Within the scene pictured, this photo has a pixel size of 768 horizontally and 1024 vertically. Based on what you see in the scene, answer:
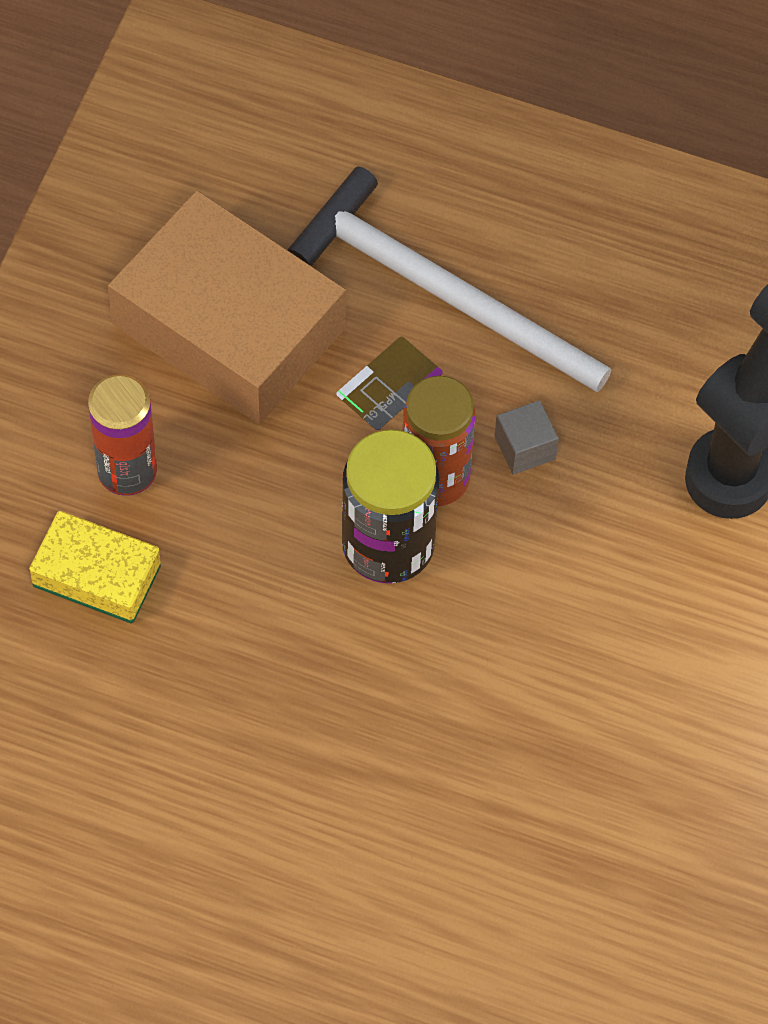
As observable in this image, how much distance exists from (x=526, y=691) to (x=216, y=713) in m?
0.268

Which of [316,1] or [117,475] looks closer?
[117,475]

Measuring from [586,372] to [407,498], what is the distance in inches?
11.04

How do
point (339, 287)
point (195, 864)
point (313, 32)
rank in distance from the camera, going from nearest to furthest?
1. point (195, 864)
2. point (339, 287)
3. point (313, 32)

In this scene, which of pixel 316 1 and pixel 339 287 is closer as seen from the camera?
pixel 339 287

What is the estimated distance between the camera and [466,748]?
2768 millimetres

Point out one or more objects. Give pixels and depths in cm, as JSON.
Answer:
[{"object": "can", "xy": [123, 434], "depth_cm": 276.5}, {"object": "jar", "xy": [389, 506], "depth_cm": 270.9}]

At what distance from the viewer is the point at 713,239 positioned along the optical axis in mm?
3002

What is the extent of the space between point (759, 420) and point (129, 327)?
59.1 cm

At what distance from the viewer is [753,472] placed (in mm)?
2838

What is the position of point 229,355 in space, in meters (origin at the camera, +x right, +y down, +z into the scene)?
(-0.136, -0.138, 2.858)

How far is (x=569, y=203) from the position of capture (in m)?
3.017

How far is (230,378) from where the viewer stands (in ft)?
9.410

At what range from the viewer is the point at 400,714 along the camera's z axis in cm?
278.2

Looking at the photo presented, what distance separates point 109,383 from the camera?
2.770 meters

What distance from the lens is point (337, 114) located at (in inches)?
120.38

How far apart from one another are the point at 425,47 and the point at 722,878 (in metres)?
1.490

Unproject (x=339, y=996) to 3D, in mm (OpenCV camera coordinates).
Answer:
(-37, 399, 2667)
